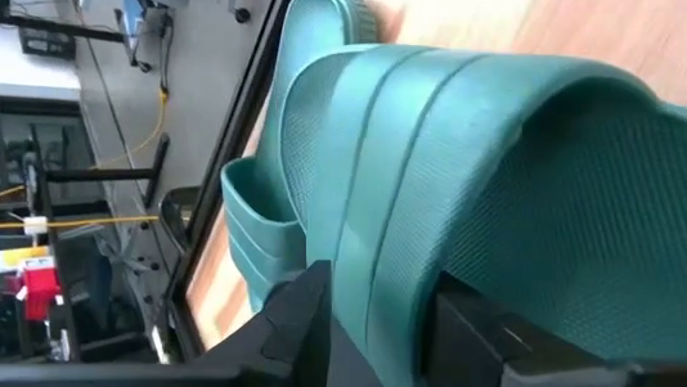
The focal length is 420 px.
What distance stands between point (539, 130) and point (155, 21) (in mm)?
3510

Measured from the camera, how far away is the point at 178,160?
302.3 centimetres

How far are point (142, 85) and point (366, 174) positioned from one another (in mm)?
3753

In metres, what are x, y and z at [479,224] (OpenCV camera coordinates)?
(0.037, 0.008, 0.115)

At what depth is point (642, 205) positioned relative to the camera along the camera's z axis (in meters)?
0.100

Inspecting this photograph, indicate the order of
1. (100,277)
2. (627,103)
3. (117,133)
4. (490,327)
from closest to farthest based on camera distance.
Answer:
(490,327)
(627,103)
(100,277)
(117,133)

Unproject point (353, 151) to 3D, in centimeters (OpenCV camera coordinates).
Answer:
(0.2, -1.1, 10.8)

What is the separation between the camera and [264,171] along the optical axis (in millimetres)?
326

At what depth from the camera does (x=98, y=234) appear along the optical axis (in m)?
3.332

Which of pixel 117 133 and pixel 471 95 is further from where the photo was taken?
pixel 117 133

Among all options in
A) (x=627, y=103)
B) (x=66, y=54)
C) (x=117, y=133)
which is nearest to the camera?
(x=627, y=103)

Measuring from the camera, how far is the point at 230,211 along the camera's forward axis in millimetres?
306

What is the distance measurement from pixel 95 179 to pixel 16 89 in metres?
2.408

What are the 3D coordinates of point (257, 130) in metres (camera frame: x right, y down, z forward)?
(-0.078, -0.057, 0.380)

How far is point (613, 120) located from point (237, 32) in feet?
7.974

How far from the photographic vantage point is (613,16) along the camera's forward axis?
0.132 m

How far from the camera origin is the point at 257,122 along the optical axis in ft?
1.247

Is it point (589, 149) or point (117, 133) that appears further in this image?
point (117, 133)

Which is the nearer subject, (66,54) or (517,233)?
(517,233)

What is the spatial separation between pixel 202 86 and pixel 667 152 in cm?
280.4

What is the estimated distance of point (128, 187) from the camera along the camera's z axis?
12.240 ft

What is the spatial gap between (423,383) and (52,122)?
5793 millimetres

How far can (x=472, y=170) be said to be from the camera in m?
0.079
